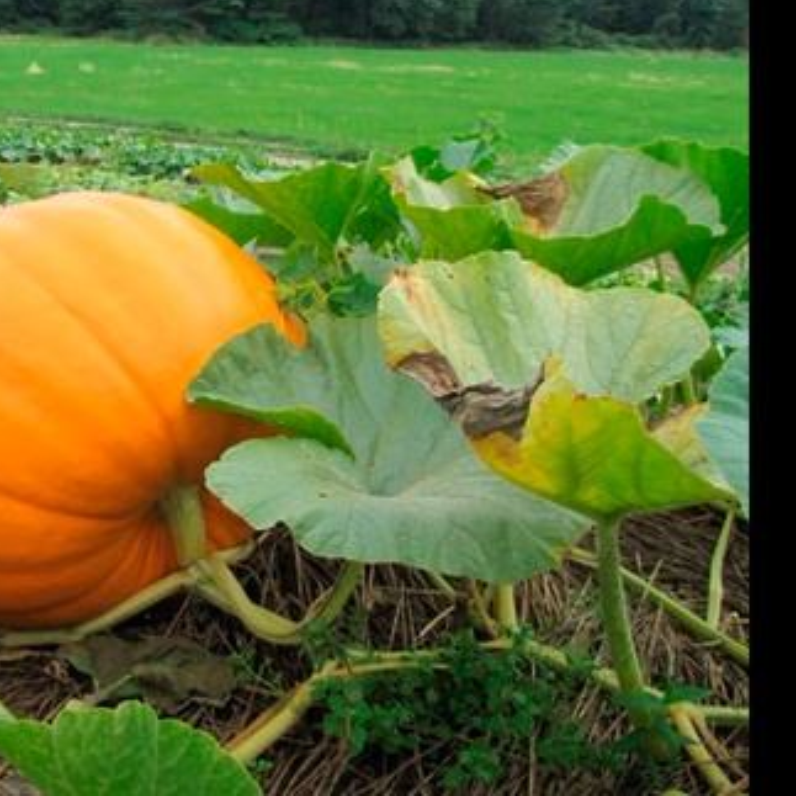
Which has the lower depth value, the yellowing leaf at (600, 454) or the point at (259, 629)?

The yellowing leaf at (600, 454) sits closer.

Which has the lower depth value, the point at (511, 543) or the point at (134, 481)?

The point at (511, 543) sits closer.

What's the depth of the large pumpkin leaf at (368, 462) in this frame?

The camera is 199 cm from the large pumpkin leaf at (368, 462).

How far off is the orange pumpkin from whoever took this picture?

It's about 214 cm away.

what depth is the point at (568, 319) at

Maybe 196 cm.

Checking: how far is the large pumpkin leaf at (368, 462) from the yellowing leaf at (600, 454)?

Just about 37 cm.

